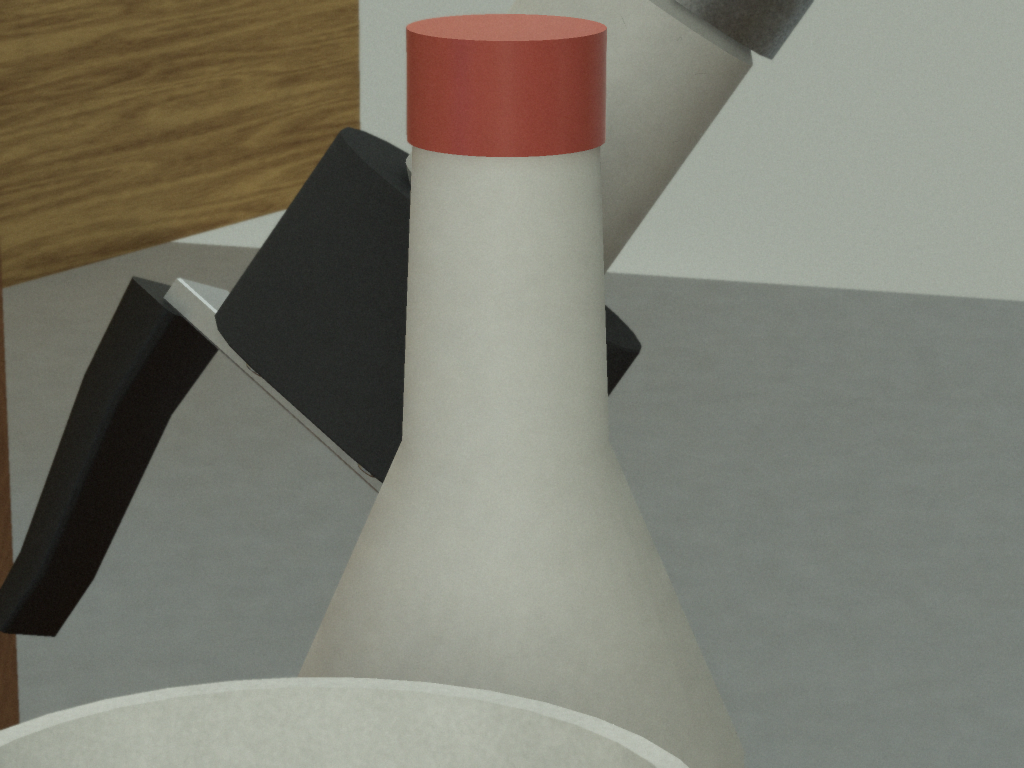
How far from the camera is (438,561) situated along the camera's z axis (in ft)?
1.494

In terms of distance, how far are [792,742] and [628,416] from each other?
47.76 inches

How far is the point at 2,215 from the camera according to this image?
4.822 m

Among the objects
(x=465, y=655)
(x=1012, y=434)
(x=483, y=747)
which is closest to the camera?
(x=483, y=747)

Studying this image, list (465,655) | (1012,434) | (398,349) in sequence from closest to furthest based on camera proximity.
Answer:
(465,655), (398,349), (1012,434)

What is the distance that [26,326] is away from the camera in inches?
180.82

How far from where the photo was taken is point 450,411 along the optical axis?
0.456 m

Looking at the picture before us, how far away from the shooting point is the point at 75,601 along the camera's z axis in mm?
665

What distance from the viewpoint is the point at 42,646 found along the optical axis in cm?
318.7

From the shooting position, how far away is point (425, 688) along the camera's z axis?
12.64 inches

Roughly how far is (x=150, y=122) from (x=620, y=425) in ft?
4.569

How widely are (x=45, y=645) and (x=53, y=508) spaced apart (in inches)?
101.72

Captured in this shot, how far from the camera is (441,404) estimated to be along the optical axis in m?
0.457

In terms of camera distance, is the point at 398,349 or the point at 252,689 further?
the point at 398,349

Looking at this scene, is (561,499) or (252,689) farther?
(561,499)

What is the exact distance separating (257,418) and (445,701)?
3.774m

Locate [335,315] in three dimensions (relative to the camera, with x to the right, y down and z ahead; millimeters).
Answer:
(-35, -14, 605)

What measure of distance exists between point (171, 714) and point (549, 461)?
146 millimetres

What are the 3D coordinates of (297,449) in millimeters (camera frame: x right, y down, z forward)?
(-277, 84, 3930)

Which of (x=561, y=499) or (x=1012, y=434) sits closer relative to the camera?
(x=561, y=499)

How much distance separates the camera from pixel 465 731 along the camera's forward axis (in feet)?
1.047

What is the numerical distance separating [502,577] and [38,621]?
0.230 metres

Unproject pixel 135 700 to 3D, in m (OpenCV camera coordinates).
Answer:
(-0.039, 0.033, 0.317)
